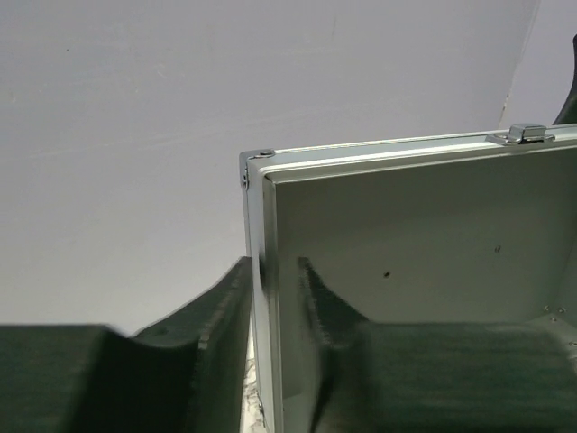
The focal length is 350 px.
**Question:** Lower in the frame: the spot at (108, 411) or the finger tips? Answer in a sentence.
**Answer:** In the frame, the spot at (108, 411) appears lower than the finger tips.

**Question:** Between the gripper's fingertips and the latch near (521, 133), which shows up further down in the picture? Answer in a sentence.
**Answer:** In the picture, the gripper's fingertips appear further down.

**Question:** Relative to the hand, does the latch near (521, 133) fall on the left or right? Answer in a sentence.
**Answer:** Horizontally, the latch near (521, 133) is offset from the gripper to the right.

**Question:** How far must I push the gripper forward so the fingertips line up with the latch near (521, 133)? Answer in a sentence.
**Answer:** Along the gripper's pointing direction, the latch near (521, 133) lies ahead of the fingertips by 64 millimetres.

